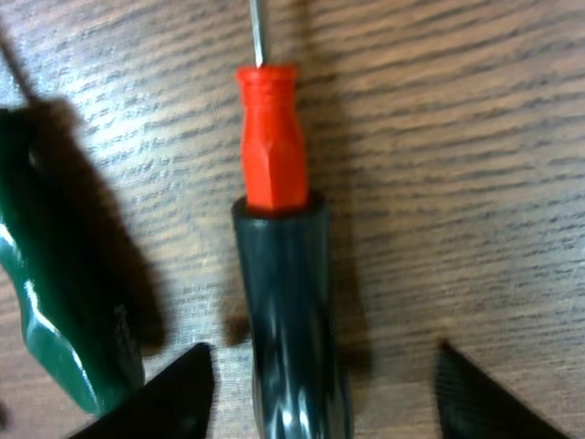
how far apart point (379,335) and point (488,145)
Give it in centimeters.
Approximately 5.0 centimeters.
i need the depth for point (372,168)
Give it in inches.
Approximately 3.1 inches.
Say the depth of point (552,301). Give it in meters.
Approximately 0.083 meters.
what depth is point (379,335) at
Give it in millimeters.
Approximately 94 millimeters.
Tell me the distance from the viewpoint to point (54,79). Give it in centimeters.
Approximately 8.4 centimeters.
